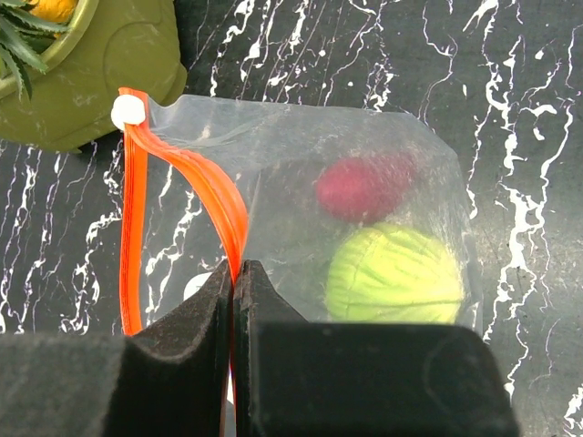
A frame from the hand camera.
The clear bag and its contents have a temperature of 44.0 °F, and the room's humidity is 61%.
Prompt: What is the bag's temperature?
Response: 44.0 °F

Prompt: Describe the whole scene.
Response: A clear plastic bag with a bright orange zipper lies on a black surface with white marble-like veins, holding a dark red rounded item and a light green one. A dark gripper reaches in from the bottom, over the zipper. Part of an olive green container with spiky leaves and something yellow-orange shows at the top left.

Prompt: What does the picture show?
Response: A dark gripper is at the zipper of a clear bag with two rounded items inside, on a black marble-patterned surface.

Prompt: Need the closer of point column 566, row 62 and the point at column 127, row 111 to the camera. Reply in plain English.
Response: Pretty sure it's the point at column 127, row 111.

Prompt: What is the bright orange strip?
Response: It is the zipper of the clear plastic bag.

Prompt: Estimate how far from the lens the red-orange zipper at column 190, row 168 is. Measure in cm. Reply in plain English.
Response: Around 15.0 cm.

